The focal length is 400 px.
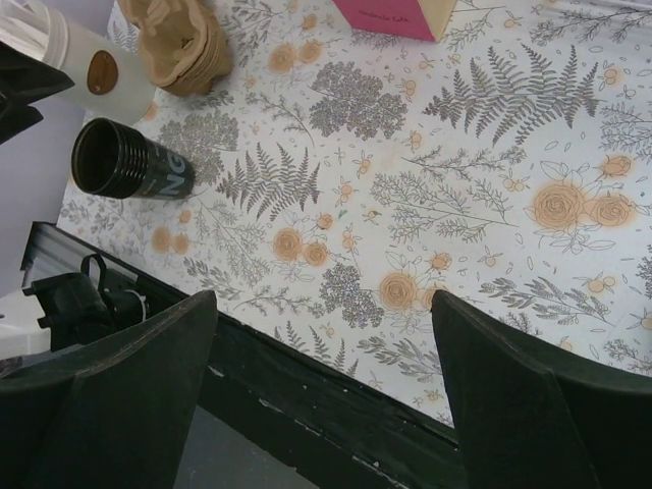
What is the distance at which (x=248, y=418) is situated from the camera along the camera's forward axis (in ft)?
1.64

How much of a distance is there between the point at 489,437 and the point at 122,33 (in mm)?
782

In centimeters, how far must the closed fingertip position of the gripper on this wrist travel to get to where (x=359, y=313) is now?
30.2

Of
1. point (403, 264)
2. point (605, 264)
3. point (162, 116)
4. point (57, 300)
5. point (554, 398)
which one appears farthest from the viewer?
point (162, 116)

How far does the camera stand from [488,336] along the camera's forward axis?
0.10 meters

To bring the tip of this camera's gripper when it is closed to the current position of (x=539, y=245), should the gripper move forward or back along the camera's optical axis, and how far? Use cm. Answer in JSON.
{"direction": "forward", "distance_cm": 22.1}

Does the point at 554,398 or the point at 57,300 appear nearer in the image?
the point at 554,398

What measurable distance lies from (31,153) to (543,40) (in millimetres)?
770

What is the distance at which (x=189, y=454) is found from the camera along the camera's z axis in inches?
21.25

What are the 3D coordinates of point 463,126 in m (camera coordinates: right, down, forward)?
(0.139, -0.125, 0.407)

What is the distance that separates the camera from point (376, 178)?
444 millimetres

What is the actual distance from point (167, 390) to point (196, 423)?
1.623ft

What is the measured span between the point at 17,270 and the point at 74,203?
181 millimetres

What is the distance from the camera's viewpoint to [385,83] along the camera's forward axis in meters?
0.45

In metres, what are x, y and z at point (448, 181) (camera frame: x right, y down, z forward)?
(0.125, -0.069, 0.410)

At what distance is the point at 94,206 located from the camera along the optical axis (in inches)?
25.89

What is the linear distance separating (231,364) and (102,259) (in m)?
0.30

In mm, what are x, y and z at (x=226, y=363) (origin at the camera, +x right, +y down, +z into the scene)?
(-130, 149, 521)

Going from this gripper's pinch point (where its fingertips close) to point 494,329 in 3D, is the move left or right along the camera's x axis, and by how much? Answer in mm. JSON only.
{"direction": "right", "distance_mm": 45}

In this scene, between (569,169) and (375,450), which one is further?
(375,450)

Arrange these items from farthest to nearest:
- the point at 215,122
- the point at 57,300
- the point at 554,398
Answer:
the point at 215,122, the point at 57,300, the point at 554,398

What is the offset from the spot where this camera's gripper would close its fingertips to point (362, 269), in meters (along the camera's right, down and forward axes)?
(0.041, 0.004, 0.296)

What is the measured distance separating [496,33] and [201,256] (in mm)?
438

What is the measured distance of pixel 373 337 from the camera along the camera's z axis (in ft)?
1.43

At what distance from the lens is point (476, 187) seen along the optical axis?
0.40m

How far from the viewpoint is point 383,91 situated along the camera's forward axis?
44.7 centimetres

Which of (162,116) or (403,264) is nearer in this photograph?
(403,264)
